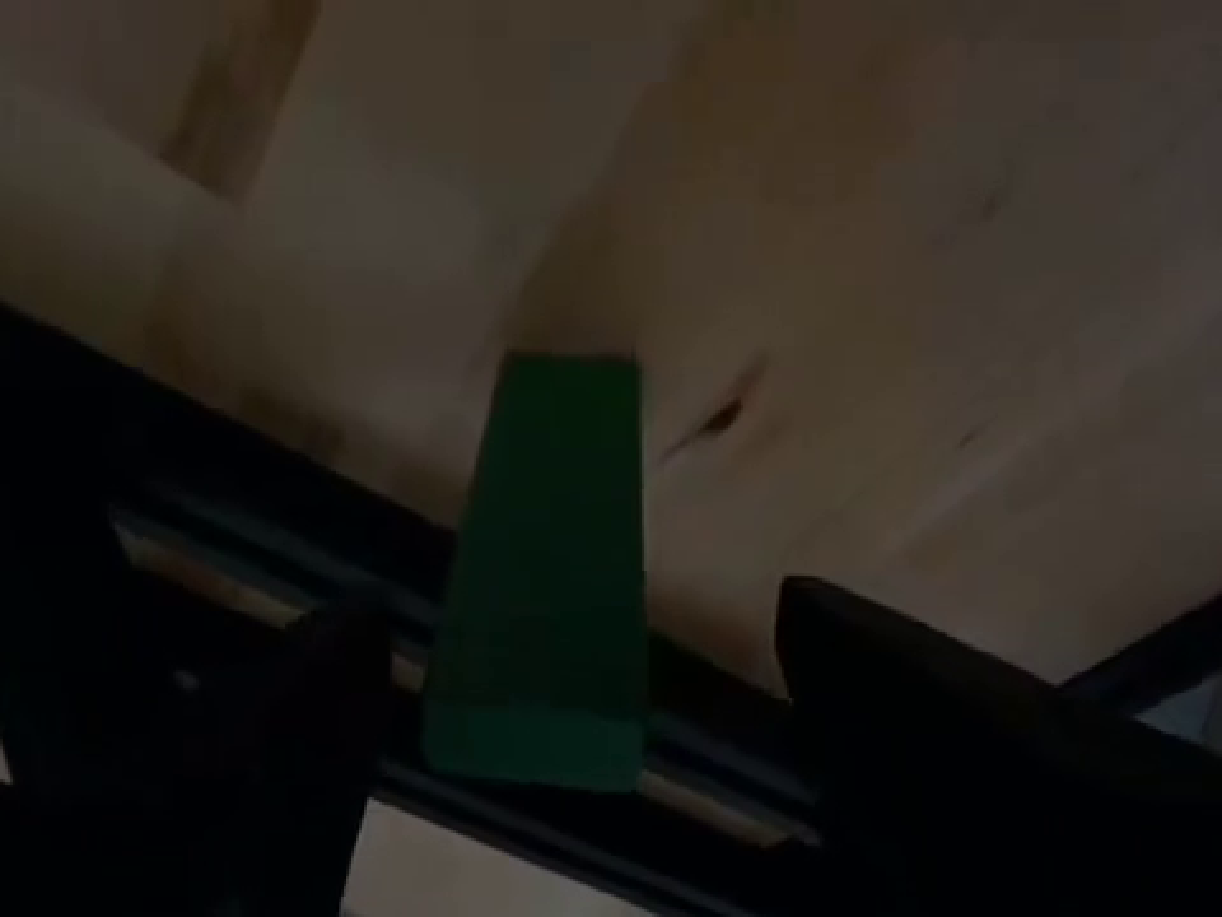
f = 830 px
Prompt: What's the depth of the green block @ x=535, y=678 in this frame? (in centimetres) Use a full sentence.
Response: The distance between the lens and the green block @ x=535, y=678 is 9.0 cm.

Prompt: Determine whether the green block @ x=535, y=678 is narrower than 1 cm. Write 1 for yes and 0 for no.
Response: 0

